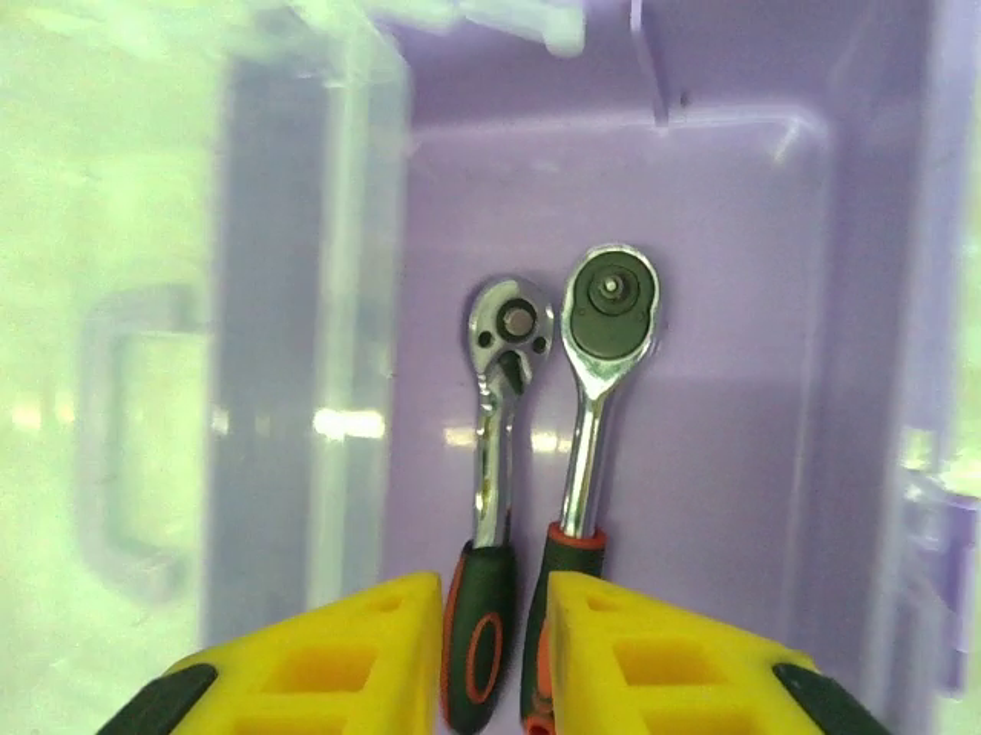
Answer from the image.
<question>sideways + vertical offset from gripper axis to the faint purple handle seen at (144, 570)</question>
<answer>Left by 6.0 inches, then down by 4.7 inches</answer>
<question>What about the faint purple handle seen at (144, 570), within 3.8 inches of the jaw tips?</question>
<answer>No</answer>
